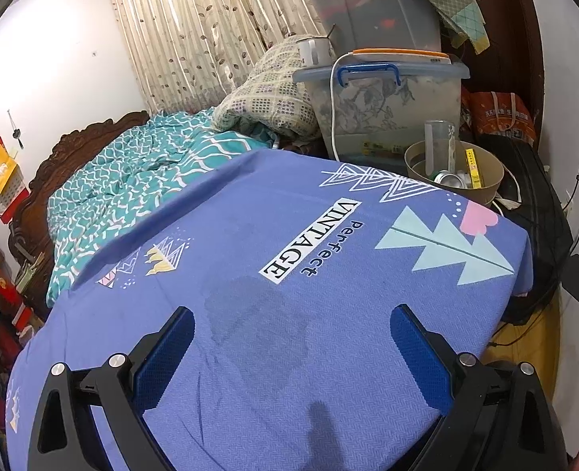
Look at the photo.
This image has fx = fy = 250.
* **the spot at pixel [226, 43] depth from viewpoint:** 1175 mm
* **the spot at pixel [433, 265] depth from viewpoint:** 223 mm
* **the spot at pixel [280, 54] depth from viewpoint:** 744 mm
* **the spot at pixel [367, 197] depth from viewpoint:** 347 mm
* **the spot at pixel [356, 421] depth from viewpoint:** 141 mm
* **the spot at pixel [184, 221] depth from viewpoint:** 497 mm
